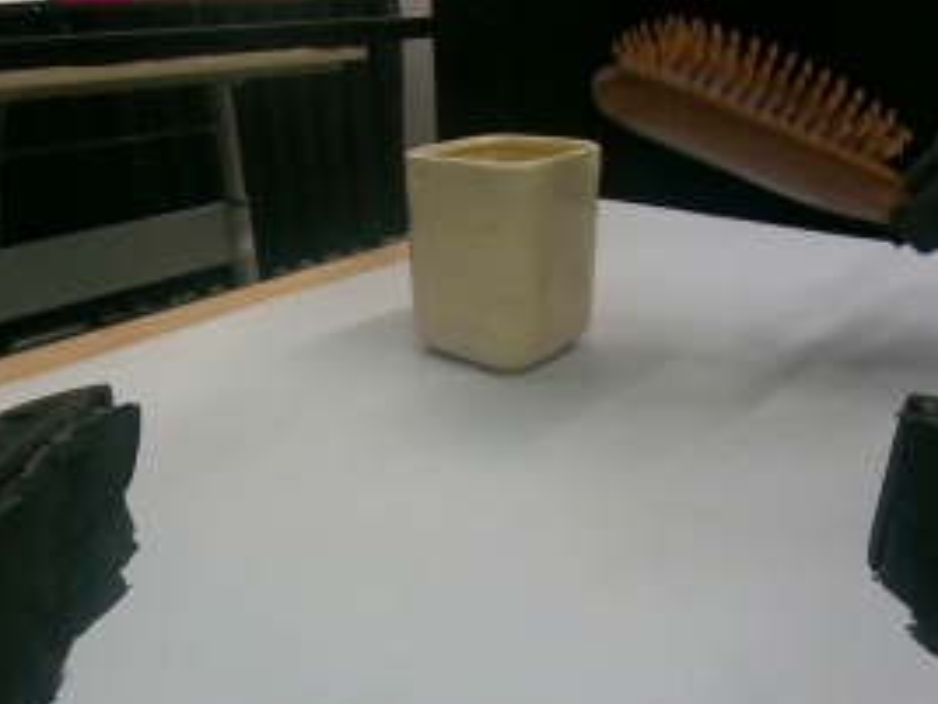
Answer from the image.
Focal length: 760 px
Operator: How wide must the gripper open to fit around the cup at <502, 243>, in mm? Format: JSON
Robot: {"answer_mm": 96}
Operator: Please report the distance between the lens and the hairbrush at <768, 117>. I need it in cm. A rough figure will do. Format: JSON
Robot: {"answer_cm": 31}
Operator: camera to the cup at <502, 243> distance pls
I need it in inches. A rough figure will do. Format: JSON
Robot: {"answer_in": 14}
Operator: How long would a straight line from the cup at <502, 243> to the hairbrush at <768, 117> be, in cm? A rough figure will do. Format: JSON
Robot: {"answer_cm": 13}
